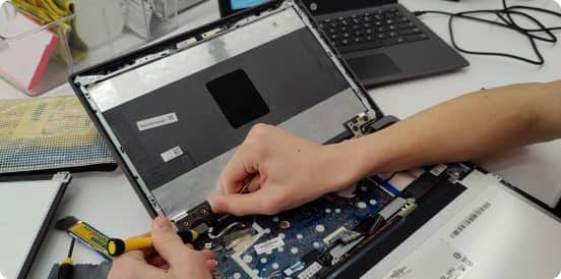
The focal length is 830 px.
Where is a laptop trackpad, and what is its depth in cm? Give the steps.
Location: (373, 66)
Edge pixels: (349, 64), (400, 70)
Apparent span = sqrt((400 - 349)^2 + (70 - 64)^2) = 51 px
Physical span: about 10.3 cm
Distance = focal length * physical span / apparent span = 830 * 10.3 / 51 = 167.6 cm
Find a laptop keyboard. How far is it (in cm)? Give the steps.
Location: (371, 30)
Edge pixels: (322, 30), (420, 29)
Apparent span = sqrt((420 - 322)^2 + (30 - 29)^2) = 98 px
Physical span: about 20.2 cm
Distance = focal length * physical span / apparent span = 830 * 20.2 / 98 = 171.1 cm
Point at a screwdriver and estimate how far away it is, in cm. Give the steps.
Location: (148, 242)
Edge pixels: (107, 248), (207, 229)
Apparent span = sqrt((207 - 107)^2 + (248 - 229)^2) = 102 px
Physical span: about 14.5 cm
Distance = focal length * physical span / apparent span = 830 * 14.5 / 102 = 118.0 cm
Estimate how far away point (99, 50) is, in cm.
167.6
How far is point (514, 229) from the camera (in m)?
1.252
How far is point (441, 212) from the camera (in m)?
1.260
